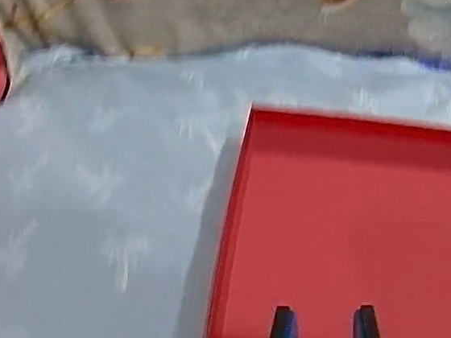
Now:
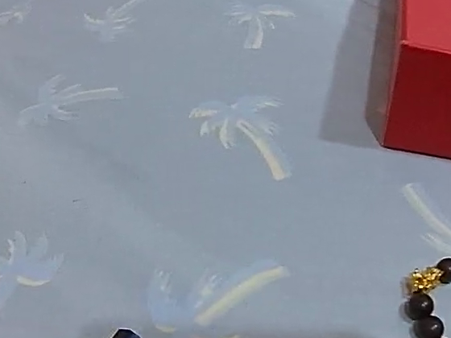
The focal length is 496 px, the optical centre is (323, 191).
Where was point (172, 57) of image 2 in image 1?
[61, 299]
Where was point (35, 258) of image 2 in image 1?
out of view
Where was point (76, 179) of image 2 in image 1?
out of view
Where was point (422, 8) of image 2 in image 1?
[257, 228]
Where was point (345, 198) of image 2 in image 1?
out of view
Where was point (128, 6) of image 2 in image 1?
[24, 236]
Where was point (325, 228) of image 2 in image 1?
out of view
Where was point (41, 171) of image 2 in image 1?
out of view
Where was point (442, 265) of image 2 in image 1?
out of view
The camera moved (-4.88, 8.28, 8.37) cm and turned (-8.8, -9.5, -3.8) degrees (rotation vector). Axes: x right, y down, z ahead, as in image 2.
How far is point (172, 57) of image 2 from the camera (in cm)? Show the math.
Match in image 1: (61, 299)
Lens distortion: too large to triangulate
Depth ≈ 23.8 cm
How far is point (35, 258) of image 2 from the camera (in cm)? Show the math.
Match in image 1: out of view, so can't triangulate
Depth ≈ 15.0 cm
